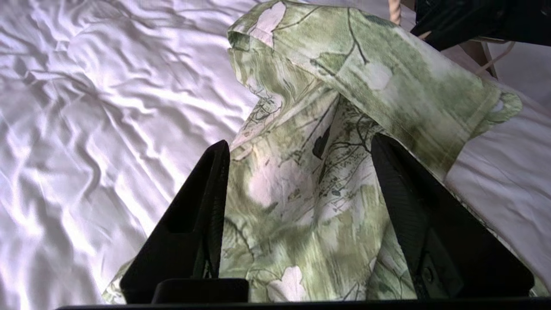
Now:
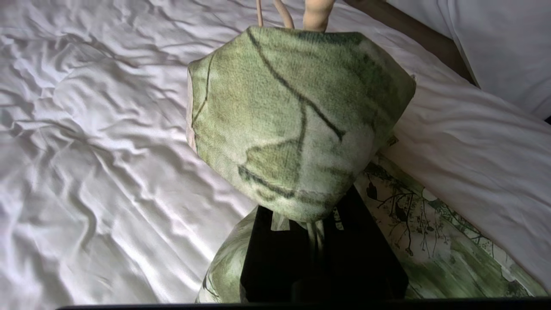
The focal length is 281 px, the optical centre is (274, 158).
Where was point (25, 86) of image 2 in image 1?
[40, 37]
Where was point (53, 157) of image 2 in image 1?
[63, 108]
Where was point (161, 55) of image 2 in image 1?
[178, 19]
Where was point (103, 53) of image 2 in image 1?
[120, 11]
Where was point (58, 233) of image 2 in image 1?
[63, 180]
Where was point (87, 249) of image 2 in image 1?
[89, 199]
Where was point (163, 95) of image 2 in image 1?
[177, 58]
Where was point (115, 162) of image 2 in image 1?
[124, 119]
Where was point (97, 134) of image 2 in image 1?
[107, 90]
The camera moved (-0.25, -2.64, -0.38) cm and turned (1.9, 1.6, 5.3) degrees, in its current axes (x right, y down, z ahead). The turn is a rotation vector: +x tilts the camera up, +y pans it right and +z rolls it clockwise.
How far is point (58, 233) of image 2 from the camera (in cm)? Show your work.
Match in image 1: (63, 180)
Lens distortion: small
With the camera's turn undone = (63, 180) rotated by (-1.9, -1.6, -5.3) degrees = (53, 210)
Shift in y = 210 - 233 = -23 px
Pixels from centre = 210 - 158 = 52 px
Depth = (focal length · move down - pixels from centre · move ahead) / shift = (281 · (-2.64) - 52 · (-0.38)) / (-23) = (-741.84 - (-19.76)) / (-23) = -722.08 / (-23) = 31.4 cm
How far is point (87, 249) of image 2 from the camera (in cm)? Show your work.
Match in image 1: (89, 199)
Lens distortion: small
With the camera's turn undone = (89, 199) rotated by (-1.9, -1.6, -5.3) degrees = (81, 227)
Shift in y = 227 - 249 = -22 px
Pixels from centre = 227 - 158 = 69 px
Depth = (focal length · move down - pixels from centre · move ahead) / shift = (281 · (-2.64) - 69 · (-0.38)) / (-22) = (-741.84 - (-26.22)) / (-22) = -715.62 / (-22) = 32.5 cm
